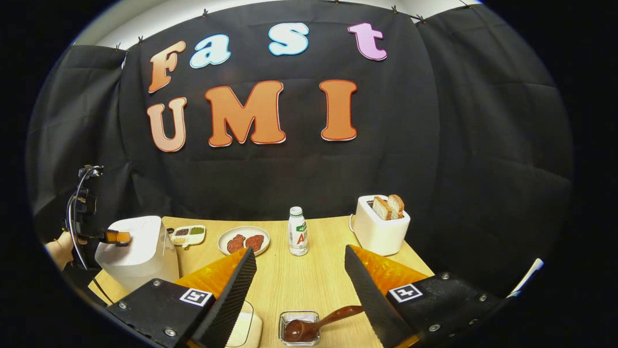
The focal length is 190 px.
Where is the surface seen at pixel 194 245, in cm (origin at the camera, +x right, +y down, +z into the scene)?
(-44.0, 32.2, 56.7)

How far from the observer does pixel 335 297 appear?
1.167 feet

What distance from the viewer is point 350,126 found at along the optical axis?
770 millimetres

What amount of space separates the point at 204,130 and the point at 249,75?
0.35m

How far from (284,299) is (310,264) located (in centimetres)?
16.3

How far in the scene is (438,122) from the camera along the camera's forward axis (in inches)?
29.72

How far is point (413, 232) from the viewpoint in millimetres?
935

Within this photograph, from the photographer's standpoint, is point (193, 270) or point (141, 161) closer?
point (193, 270)

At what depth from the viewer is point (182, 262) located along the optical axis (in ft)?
1.48

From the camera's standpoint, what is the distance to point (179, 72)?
616 mm

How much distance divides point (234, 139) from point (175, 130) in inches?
13.52

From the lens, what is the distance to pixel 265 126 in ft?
2.47

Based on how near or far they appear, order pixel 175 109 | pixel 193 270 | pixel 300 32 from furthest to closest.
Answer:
pixel 175 109
pixel 300 32
pixel 193 270

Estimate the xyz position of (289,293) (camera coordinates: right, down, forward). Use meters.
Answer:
(-0.043, 0.350, 0.380)

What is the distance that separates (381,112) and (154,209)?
1467mm

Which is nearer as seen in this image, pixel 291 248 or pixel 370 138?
pixel 291 248

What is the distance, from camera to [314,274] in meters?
0.45

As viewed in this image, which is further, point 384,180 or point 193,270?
point 384,180

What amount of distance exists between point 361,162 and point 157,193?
3.902ft

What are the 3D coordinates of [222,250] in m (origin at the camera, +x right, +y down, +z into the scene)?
(-0.291, 0.304, 0.530)

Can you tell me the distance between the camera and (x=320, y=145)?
0.79 metres

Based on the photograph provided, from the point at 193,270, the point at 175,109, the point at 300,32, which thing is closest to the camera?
the point at 193,270

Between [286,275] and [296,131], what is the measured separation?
24.54 inches
